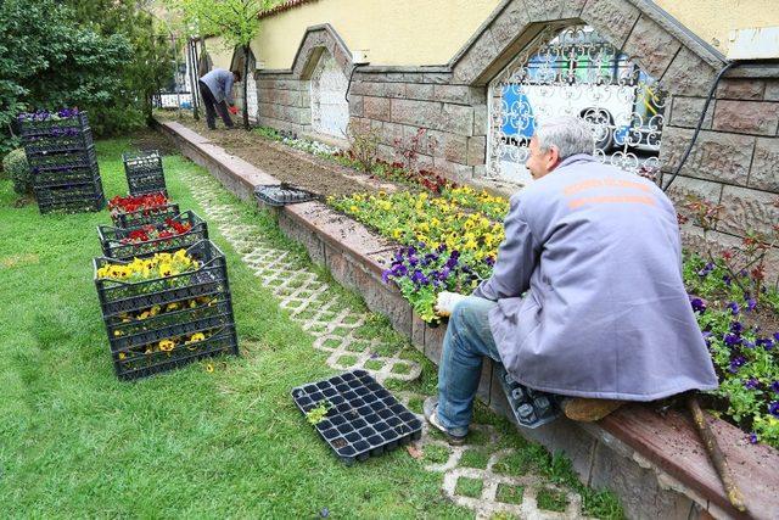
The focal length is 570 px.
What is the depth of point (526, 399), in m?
2.541
